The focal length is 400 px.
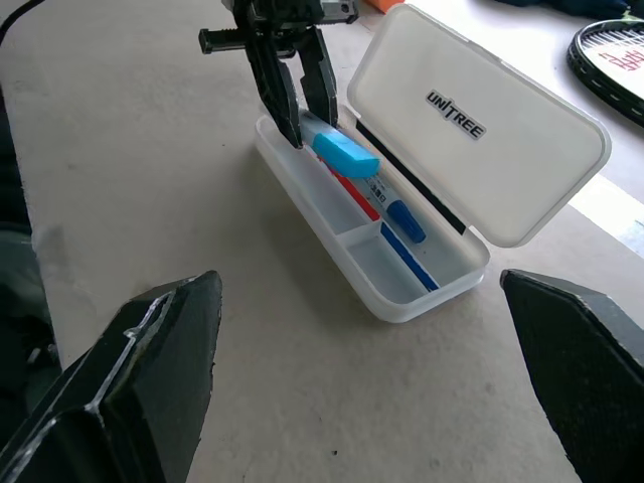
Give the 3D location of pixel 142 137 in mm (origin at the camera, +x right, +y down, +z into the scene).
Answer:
(-139, -87, 313)

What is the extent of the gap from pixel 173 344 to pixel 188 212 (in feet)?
0.696

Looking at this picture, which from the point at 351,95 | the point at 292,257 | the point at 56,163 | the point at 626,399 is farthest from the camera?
the point at 351,95

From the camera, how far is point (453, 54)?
27.0 cm

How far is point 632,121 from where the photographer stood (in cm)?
39.2

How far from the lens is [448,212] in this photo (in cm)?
27.6

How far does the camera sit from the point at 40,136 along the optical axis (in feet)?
1.000

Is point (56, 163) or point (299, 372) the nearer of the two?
point (299, 372)

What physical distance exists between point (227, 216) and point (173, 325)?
0.204 metres

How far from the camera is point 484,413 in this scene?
20.0 cm

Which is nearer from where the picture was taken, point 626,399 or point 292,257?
point 626,399

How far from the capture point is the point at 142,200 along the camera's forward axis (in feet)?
0.892

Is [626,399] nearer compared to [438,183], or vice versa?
[626,399]

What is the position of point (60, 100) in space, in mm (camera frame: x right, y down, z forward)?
(-219, -126, 334)

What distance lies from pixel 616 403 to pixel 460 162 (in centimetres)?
22.5

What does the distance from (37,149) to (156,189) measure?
104 mm

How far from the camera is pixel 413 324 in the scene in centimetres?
22.9

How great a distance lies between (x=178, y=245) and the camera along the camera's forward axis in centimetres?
25.1

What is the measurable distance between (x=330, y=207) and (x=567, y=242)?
17.1cm

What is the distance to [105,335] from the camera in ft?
0.216

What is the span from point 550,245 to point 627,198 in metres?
0.099

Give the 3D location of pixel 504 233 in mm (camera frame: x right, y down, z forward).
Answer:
(119, -7, 245)

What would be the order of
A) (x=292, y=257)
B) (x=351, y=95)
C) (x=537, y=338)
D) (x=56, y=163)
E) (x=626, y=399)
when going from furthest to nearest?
(x=351, y=95), (x=56, y=163), (x=292, y=257), (x=537, y=338), (x=626, y=399)
